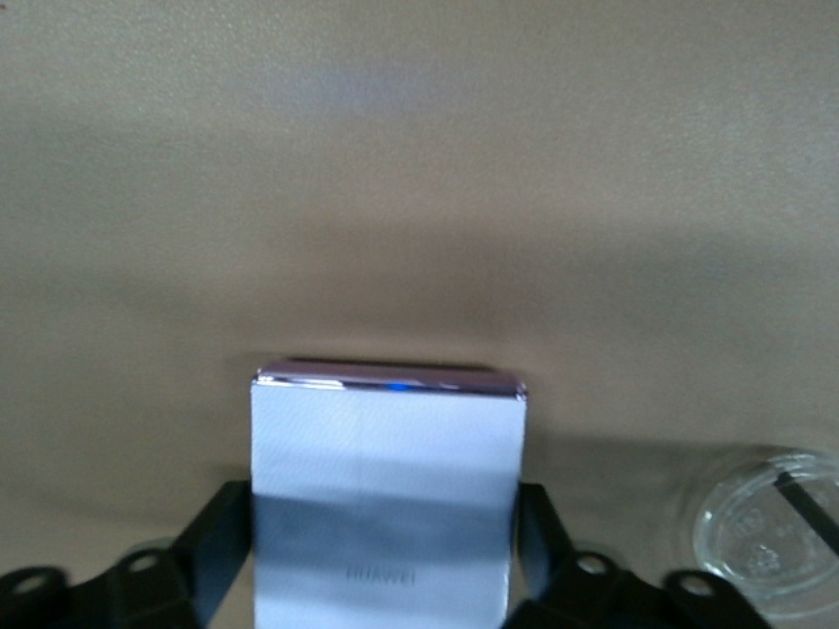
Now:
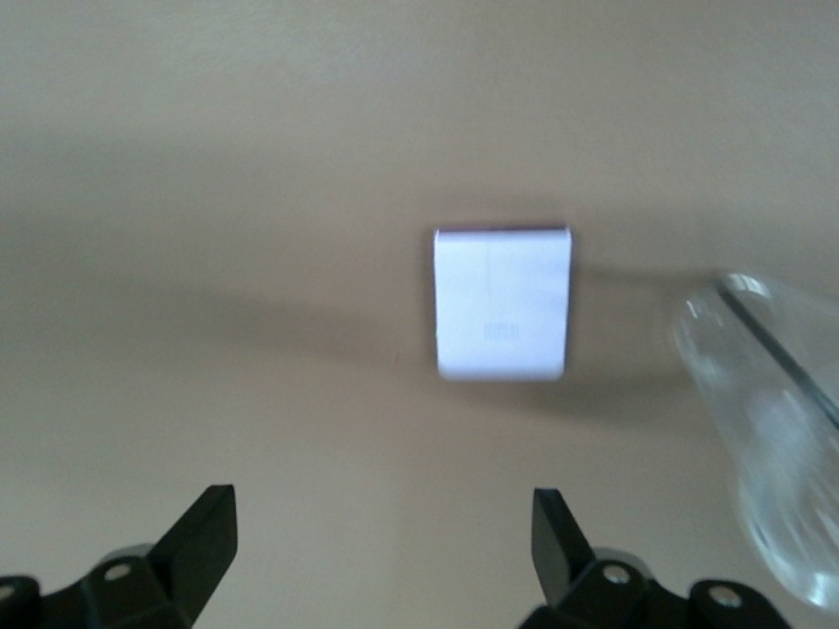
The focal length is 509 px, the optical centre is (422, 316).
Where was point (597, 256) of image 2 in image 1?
[565, 418]
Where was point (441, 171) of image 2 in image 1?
[268, 251]
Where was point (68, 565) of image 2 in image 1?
out of view
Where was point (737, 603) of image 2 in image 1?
on the gripper
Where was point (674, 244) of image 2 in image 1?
[701, 402]
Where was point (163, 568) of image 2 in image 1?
on the gripper
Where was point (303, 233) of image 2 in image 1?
out of view
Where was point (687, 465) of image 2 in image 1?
out of view
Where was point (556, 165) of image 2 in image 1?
[495, 253]
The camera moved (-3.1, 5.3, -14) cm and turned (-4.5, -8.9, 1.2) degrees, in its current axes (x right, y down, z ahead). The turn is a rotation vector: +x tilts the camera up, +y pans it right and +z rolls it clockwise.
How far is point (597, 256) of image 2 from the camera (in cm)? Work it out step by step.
In image 1: (565, 418)
Lens distortion: small
With the camera's turn undone = (565, 418) rotated by (4.5, 8.9, -1.2) degrees = (654, 378)
Shift in y = 378 − 256 = 122 px
Pixels from centre = 378 − 316 = 62 px
Depth = (focal length × move down − pixels from centre × move ahead) ÷ shift = (509 × 5.3 − 62 × (-14)) ÷ 122 = (2697.7 − (-868)) ÷ 122 = 3565.7 ÷ 122 = 29.2 cm
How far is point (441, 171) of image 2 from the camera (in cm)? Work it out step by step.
In image 1: (268, 251)
Lens distortion: small
With the camera's turn undone = (268, 251) rotated by (4.5, 8.9, -1.2) degrees = (348, 215)
Shift in x = 348 − 441 = -93 px
Pixels from centre = 348 − 422 = -74 px
Depth = (focal length × move right − pixels from centre × move ahead) ÷ shift = (509 × (-3.1) − (-74) × (-14)) ÷ (-93) = (-1577.9 − 1036) ÷ (-93) = -2613.9 ÷ (-93) = 28.1 cm
